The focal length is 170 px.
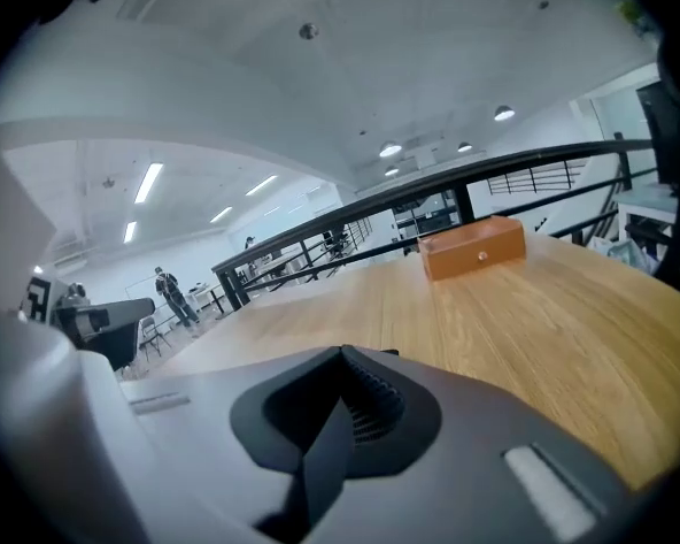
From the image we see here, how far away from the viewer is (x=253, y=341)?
1.406 ft

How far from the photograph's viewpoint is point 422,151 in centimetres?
493.9

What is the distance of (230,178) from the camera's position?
3955mm

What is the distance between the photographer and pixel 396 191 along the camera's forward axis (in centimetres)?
64.2

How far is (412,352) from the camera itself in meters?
0.223

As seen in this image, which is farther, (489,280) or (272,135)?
(272,135)

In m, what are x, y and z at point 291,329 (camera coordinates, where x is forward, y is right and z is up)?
(0.422, -0.123, -0.146)

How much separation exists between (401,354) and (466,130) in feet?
23.092

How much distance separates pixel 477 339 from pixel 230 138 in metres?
2.197

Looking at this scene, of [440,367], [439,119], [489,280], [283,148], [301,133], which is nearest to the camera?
[440,367]

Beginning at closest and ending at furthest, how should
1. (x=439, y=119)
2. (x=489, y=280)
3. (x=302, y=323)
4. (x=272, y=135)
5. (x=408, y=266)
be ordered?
(x=489, y=280)
(x=302, y=323)
(x=408, y=266)
(x=272, y=135)
(x=439, y=119)

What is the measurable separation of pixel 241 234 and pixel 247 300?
218.73 inches

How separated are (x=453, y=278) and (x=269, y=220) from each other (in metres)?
6.042

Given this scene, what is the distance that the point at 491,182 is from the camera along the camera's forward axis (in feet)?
16.591

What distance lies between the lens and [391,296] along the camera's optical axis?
1.312 feet

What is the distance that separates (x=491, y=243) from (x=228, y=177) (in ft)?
18.049

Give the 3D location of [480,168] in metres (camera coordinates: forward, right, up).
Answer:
(0.506, 0.562, 0.407)

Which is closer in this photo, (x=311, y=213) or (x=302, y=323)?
(x=302, y=323)

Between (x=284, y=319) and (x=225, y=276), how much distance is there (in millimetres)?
966

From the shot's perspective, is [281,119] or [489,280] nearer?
[489,280]

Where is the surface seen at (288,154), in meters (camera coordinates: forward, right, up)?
(2.271, -0.791, 1.774)

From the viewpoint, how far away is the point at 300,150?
2580 millimetres

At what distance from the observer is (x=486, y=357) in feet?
0.521
